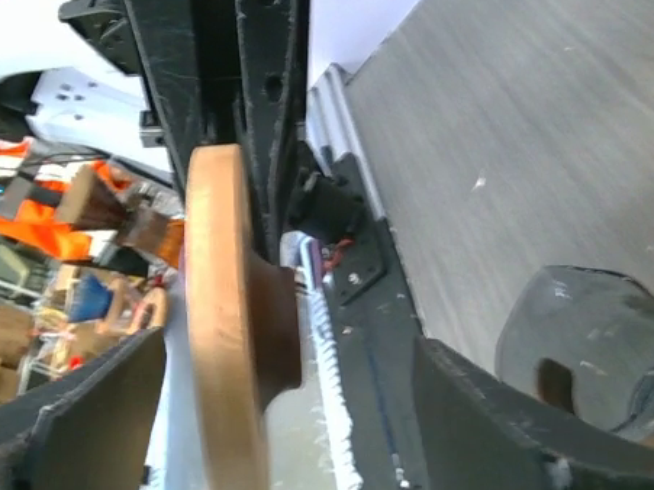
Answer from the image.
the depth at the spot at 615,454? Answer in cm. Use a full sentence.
The depth of the spot at 615,454 is 7.2 cm.
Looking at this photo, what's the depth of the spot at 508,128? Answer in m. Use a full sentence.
In this image, the depth of the spot at 508,128 is roughly 0.498 m.
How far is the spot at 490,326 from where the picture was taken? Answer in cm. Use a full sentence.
The camera is separated from the spot at 490,326 by 42.7 cm.
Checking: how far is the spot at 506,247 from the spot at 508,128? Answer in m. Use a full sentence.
Measured point to point, the spot at 506,247 and the spot at 508,128 are 0.115 m apart.
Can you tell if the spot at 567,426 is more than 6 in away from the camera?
No
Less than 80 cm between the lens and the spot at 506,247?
Yes
